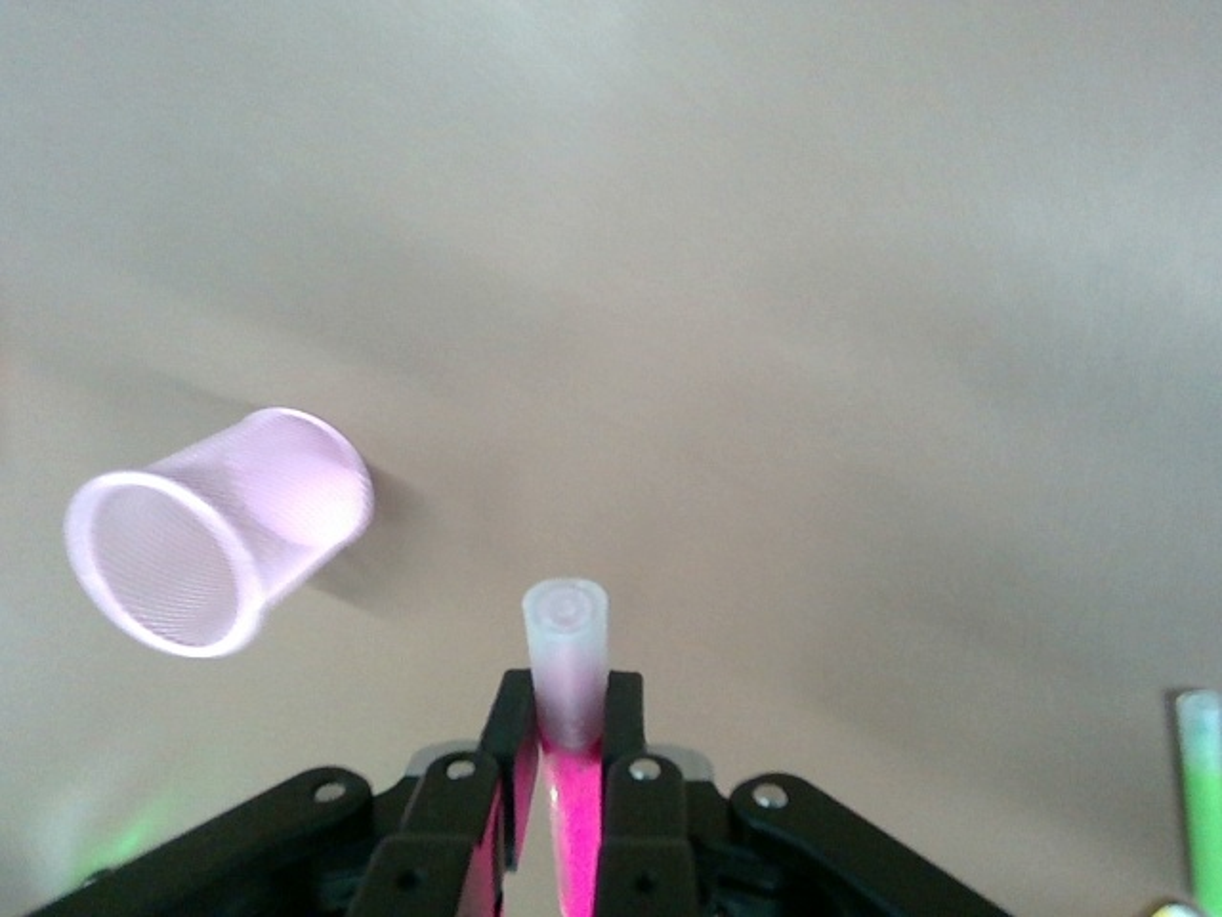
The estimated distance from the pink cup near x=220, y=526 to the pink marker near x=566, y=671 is 22.0 cm.
